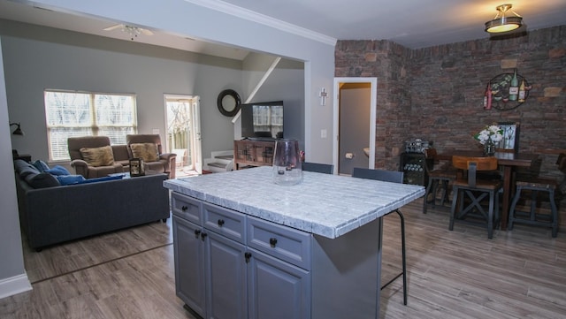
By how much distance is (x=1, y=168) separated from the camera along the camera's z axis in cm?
235

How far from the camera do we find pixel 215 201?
1.76m

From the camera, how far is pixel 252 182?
2.17 metres

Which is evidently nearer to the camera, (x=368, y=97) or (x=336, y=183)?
(x=336, y=183)

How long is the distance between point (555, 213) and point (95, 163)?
7280 millimetres

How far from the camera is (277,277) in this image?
1.45 meters

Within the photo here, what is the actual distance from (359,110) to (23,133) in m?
6.52

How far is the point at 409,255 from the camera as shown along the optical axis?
3066mm

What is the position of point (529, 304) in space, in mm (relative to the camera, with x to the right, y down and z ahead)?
(1774, 1045, 2236)

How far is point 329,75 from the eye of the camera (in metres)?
5.10

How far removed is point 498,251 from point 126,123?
23.6ft

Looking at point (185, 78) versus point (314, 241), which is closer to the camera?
point (314, 241)

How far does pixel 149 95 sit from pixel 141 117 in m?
0.55

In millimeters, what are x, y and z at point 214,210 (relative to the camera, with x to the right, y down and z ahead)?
(-393, 294, 1778)

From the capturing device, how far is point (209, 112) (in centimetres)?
832

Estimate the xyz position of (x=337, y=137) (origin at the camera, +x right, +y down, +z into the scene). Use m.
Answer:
(0.95, -0.38, 5.40)

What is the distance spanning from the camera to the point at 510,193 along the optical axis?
13.1 ft

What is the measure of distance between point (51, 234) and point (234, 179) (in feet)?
7.79

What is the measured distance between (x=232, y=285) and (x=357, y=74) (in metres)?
4.38

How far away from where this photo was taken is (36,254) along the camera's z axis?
3182 millimetres

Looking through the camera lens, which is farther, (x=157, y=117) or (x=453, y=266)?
(x=157, y=117)

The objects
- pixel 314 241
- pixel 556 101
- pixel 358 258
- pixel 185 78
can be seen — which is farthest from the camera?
pixel 185 78

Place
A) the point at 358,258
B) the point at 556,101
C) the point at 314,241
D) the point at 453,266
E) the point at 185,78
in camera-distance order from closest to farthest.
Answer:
the point at 314,241, the point at 358,258, the point at 453,266, the point at 556,101, the point at 185,78
